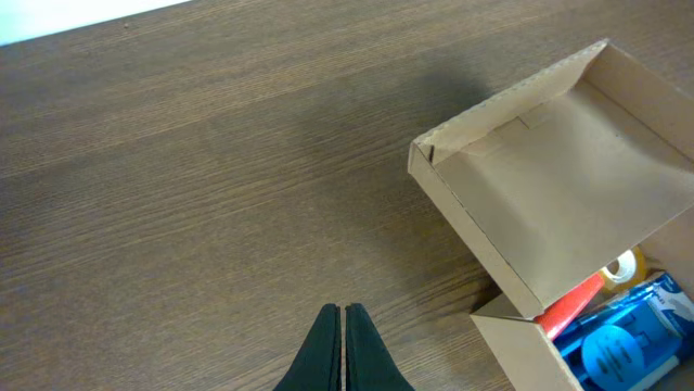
Q: distance between the spot at <428, 93> and the spot at <603, 19>, in centimetres? -> About 25.7 centimeters.
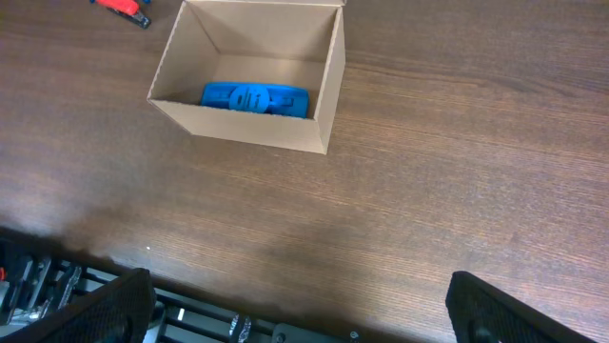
Q: distance between the spot at <154, 280> and the spot at <559, 258>, in centimetres? -> About 46.0 centimeters.
